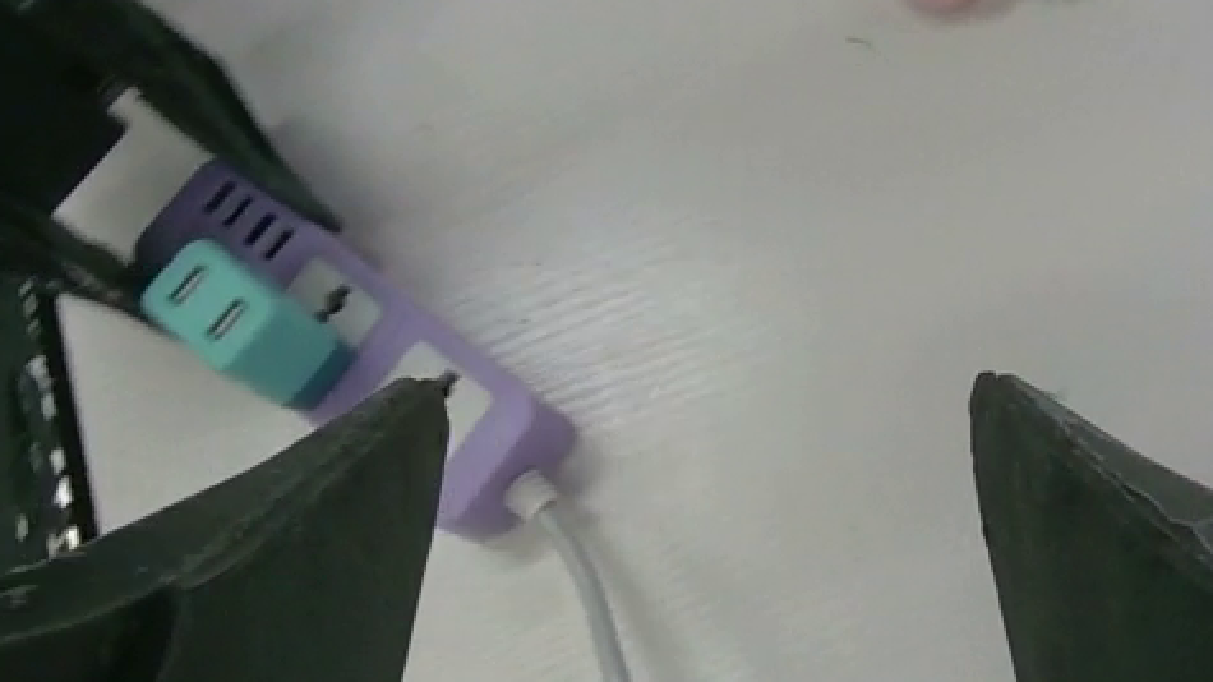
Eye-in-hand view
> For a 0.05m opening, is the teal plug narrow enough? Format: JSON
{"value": true}
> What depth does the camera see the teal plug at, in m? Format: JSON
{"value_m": 0.302}
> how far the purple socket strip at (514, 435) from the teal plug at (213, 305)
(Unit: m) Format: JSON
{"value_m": 0.090}
